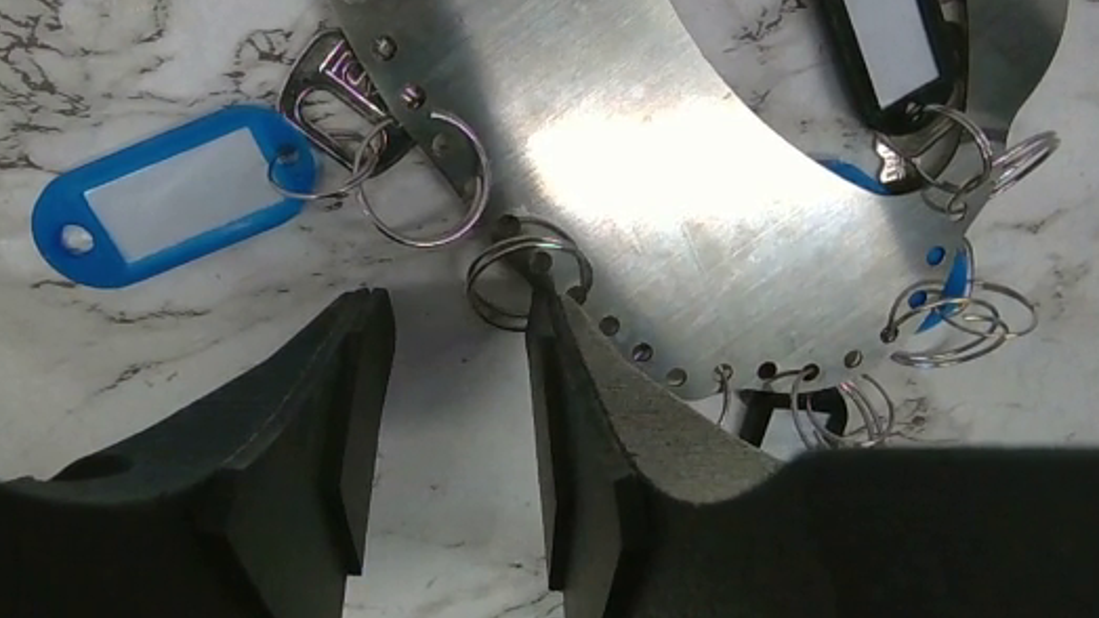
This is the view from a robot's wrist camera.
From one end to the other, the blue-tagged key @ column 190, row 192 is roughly 49 millimeters.
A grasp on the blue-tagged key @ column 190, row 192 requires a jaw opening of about 22 millimeters.
